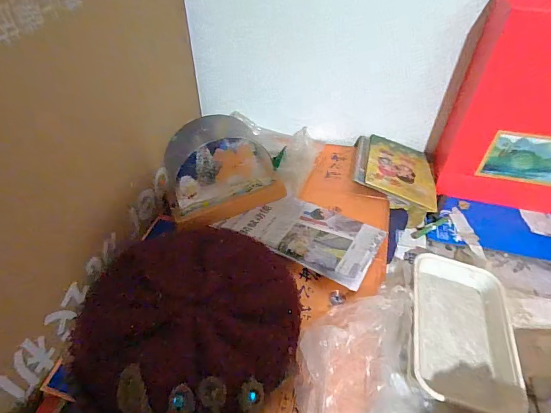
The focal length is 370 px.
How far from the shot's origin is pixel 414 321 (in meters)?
0.40

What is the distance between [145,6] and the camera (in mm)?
465

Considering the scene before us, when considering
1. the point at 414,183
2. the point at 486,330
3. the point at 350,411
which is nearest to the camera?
the point at 350,411

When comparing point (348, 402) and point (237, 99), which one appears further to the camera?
point (237, 99)

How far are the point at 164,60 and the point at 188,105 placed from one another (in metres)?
0.09

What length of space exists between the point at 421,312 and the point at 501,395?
103 mm

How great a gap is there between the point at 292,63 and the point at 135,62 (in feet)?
1.05

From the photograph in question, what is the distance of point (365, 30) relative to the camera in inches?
28.80

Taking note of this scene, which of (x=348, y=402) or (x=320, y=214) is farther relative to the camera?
(x=320, y=214)

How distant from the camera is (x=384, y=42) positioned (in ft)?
2.47

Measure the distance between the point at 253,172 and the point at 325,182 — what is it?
0.408 feet

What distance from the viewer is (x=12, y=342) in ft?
1.08

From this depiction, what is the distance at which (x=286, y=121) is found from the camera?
0.71 metres

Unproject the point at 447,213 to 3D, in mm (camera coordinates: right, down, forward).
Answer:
(256, 10, 565)

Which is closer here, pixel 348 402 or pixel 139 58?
pixel 348 402

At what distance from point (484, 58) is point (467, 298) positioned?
0.33m

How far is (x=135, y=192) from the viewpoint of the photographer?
0.47 meters

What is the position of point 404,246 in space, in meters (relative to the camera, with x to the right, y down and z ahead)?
(0.175, 0.055, 0.514)

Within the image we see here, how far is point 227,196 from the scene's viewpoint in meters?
0.52

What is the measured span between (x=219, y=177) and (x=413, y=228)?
285 millimetres

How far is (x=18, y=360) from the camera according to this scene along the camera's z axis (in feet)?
1.10

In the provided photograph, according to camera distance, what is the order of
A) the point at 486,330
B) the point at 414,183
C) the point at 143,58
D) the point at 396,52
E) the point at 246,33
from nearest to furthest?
the point at 486,330 < the point at 143,58 < the point at 414,183 < the point at 246,33 < the point at 396,52

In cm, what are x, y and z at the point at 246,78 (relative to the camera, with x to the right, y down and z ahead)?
(-5.3, -23.5, 67.6)
